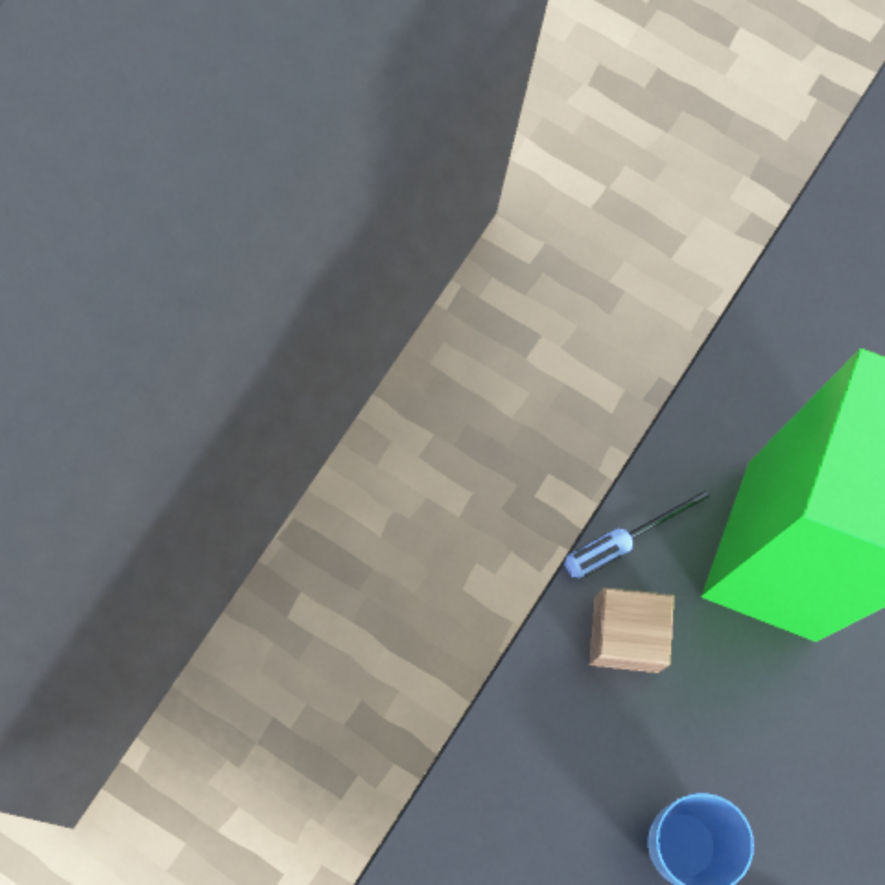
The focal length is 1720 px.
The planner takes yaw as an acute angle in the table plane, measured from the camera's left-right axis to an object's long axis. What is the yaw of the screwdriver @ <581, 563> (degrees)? 30°
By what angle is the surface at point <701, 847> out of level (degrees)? 0°
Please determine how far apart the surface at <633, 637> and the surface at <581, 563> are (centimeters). 5.7cm
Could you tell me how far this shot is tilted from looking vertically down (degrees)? 15°
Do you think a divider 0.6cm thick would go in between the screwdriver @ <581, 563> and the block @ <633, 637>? yes
